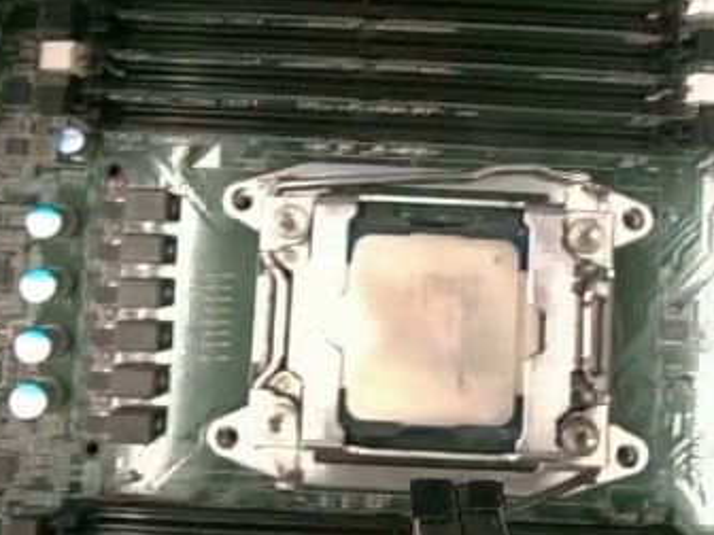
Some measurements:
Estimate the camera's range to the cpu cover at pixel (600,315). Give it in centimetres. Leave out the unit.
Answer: 19.4
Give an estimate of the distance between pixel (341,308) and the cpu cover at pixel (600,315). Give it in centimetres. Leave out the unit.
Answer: 6.0
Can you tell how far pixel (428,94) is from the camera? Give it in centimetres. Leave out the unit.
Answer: 20.1
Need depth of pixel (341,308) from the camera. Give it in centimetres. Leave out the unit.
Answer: 19.6
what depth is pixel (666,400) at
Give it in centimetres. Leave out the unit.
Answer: 19.9
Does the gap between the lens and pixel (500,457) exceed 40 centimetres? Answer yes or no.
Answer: no
